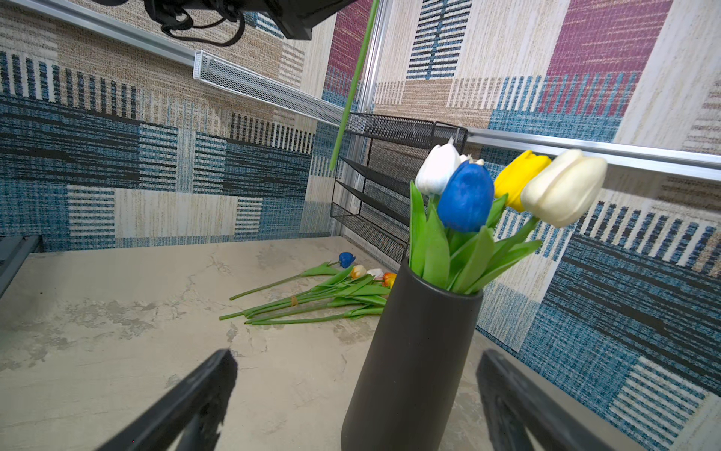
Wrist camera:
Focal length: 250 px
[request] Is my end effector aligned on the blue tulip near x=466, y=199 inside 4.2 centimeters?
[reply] no
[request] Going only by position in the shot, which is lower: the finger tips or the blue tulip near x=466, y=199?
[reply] the finger tips
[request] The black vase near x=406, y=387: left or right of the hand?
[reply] right
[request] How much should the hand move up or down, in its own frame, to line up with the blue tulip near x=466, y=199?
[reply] up by 2.8 centimeters
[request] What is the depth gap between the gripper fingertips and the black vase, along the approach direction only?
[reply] ~6.9 centimeters
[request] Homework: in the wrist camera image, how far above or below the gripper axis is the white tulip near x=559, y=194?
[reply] up by 3.5 centimeters
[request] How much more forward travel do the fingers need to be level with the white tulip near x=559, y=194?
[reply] ~7.5 centimeters
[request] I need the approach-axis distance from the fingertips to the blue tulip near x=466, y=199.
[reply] ~8.6 centimeters
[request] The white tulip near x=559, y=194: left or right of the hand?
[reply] right
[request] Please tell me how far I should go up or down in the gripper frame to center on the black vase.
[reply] down by 12.3 centimeters
